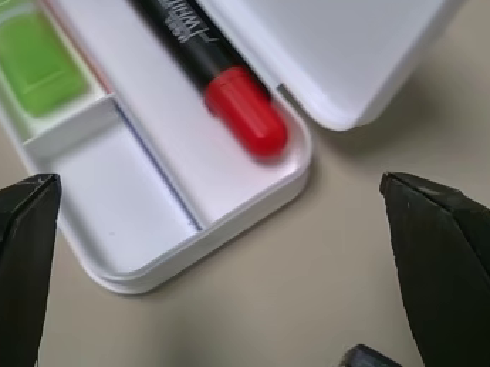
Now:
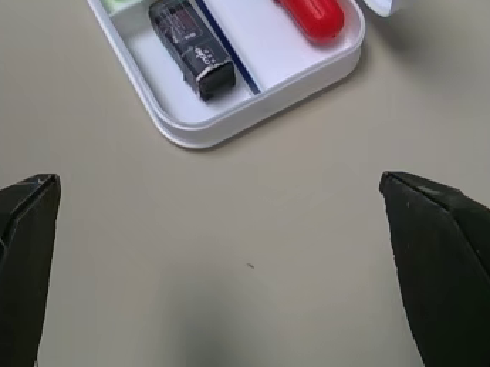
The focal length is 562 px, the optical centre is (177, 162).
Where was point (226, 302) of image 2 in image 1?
out of view
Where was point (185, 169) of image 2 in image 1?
[123, 320]
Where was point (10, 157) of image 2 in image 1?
out of view
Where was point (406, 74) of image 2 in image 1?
[361, 190]
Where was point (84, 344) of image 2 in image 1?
out of view
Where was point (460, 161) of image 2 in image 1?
hidden
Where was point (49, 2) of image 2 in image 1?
out of view
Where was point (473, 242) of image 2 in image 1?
on the gripper
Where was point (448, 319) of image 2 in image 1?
on the gripper
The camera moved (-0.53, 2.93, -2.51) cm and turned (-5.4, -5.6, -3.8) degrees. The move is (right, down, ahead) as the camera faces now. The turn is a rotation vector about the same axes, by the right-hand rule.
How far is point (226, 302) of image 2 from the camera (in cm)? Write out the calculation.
Match in image 1: out of view, so can't triangulate
Estimated depth ≈ 18.8 cm
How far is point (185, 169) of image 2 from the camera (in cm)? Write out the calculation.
Match in image 1: (123, 320)
Lens distortion: small
Corrected for the turn = (123, 320) rotated by (5.4, 5.6, 3.8) degrees = (170, 261)
Disparity in y = 261 - 169 = 92 px
Pixels from centre = 261 - 162 = 99 px
Depth = (focal length · move down - pixels from centre · move ahead) / disparity = (562 · 2.93 - 99 · (-2.51)) / 92 = (1646.66 - (-248.49)) / 92 = 1895.15 / 92 = 20.6 cm
